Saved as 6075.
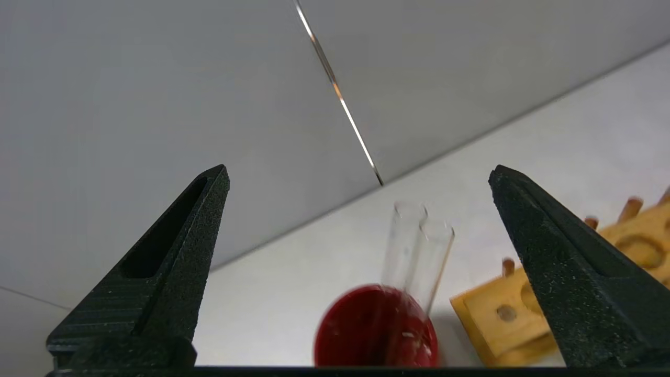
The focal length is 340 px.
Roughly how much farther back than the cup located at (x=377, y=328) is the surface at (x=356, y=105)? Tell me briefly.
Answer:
Close to 0.043 metres.
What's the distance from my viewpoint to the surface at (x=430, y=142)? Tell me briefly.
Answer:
0.377 metres or so.
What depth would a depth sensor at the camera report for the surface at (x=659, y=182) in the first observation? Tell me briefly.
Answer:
Roughly 0.289 metres from the viewpoint.
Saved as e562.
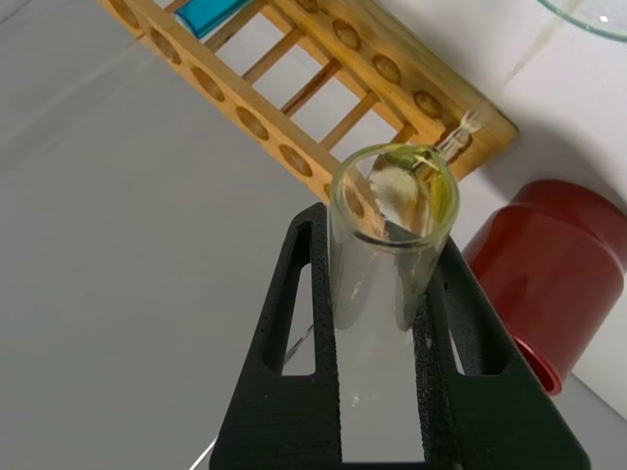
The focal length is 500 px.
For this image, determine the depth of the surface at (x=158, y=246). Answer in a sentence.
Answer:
It's roughly 0.429 metres from the lens.
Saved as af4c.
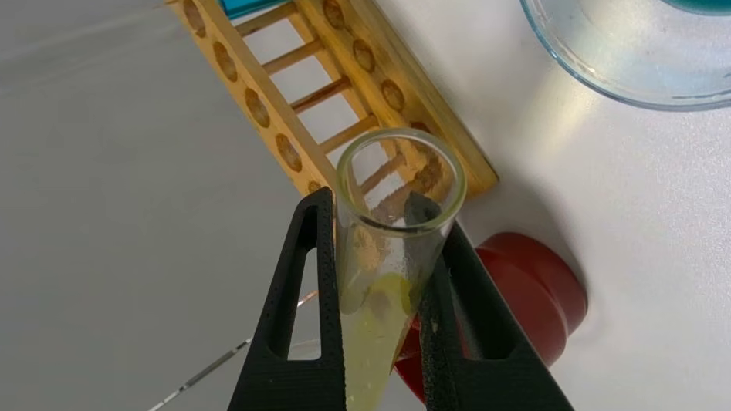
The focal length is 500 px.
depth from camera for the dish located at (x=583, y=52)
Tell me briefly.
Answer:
0.167 metres, roughly.
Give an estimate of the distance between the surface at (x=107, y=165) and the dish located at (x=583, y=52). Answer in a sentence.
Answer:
My estimate is 0.380 metres.
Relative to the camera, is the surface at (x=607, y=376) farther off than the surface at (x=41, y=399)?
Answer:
no
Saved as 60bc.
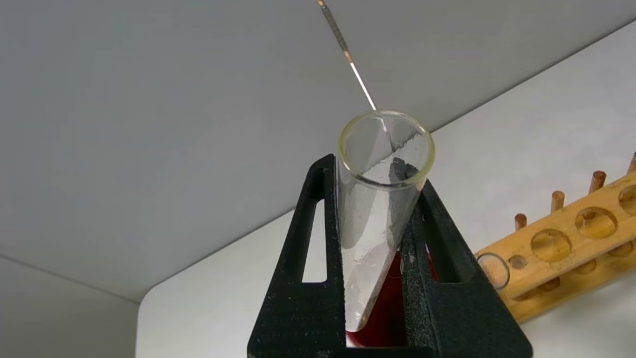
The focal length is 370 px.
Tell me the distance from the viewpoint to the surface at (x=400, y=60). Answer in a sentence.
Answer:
I'd estimate 0.345 metres.
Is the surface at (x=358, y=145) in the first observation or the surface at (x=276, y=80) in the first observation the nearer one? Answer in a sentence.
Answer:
That would be the surface at (x=276, y=80) in the first observation.
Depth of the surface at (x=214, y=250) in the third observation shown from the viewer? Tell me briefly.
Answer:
Estimated at 0.425 metres.
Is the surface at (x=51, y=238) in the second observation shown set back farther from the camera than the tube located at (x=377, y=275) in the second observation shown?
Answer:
yes
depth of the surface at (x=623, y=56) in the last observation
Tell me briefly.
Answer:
About 0.365 metres from the camera.
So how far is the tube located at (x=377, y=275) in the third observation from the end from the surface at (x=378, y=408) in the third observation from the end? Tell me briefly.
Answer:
Estimated: 0.368 metres.
